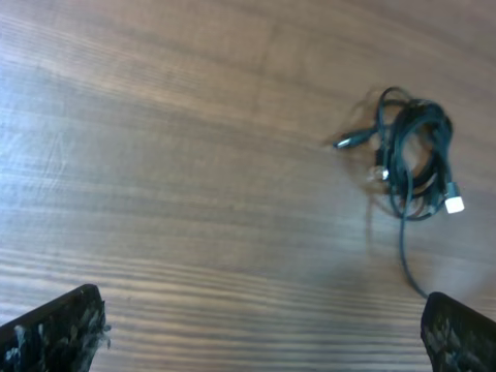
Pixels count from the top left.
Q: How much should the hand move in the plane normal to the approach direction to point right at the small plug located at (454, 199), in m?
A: right by 0.192 m; down by 0.090 m
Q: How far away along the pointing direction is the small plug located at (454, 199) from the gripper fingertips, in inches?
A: 9.1 in
